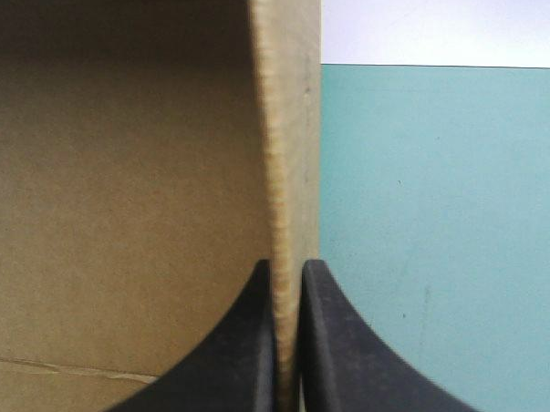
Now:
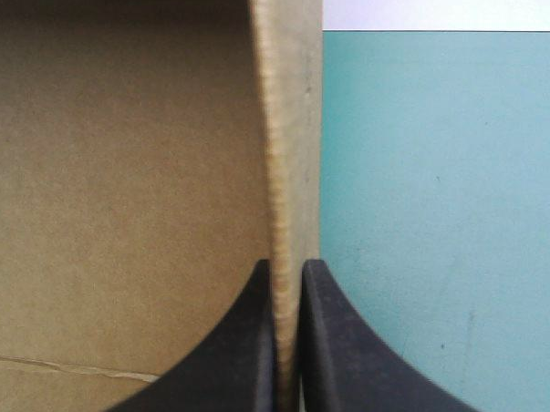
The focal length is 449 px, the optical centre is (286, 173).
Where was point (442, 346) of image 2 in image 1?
[404, 316]
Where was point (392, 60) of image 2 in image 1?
[362, 88]
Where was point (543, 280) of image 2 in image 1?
[485, 260]
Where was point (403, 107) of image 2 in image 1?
[371, 125]
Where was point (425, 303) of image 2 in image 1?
[389, 282]
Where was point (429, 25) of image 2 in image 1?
[392, 60]
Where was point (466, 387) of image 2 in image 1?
[423, 348]
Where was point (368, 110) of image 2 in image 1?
[341, 128]
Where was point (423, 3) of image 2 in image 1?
[387, 42]
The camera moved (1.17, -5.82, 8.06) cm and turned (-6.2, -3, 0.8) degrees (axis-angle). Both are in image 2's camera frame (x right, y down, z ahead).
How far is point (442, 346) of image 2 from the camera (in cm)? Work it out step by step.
Same point in image 1: (404, 316)
Lens distortion: small
Corrected for the turn = (404, 316) rotated by (6.2, 3, -0.8) degrees = (427, 264)
Parallax in y = 264 - 346 = -82 px
Pixels from centre = 264 - 173 = 91 px
Depth = (focal length * move down - pixels from centre * move ahead) / parallax = (449 * (-5.82) - 91 * 8.06) / (-82) = (-2613.18 - 733.46) / (-82) = -3346.64 / (-82) = 40.8 cm
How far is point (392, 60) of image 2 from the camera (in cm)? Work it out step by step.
Same point in image 1: (362, 88)
Lens distortion: small
Corrected for the turn = (362, 88) rotated by (6.2, 3, -0.8) degrees = (387, 34)
Parallax in y = 34 - 60 = -26 px
Pixels from centre = 34 - 173 = -139 px
Depth = (focal length * move down - pixels from centre * move ahead) / parallax = (449 * (-5.82) - (-139) * 8.06) / (-26) = (-2613.18 - (-1120.34)) / (-26) = -1492.84 / (-26) = 57.4 cm
